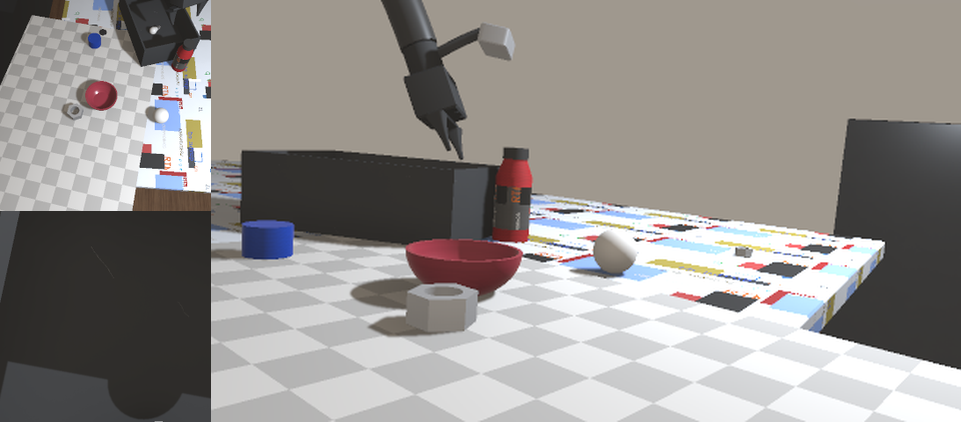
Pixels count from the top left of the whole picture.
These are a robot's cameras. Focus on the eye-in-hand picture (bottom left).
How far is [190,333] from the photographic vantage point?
24.0cm

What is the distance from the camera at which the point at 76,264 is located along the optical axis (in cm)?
22.3

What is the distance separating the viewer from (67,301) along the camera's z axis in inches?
8.84

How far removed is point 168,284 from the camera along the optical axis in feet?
0.767

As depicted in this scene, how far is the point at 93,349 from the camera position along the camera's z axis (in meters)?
0.231

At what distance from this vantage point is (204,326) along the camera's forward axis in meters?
0.241

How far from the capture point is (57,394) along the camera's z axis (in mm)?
231
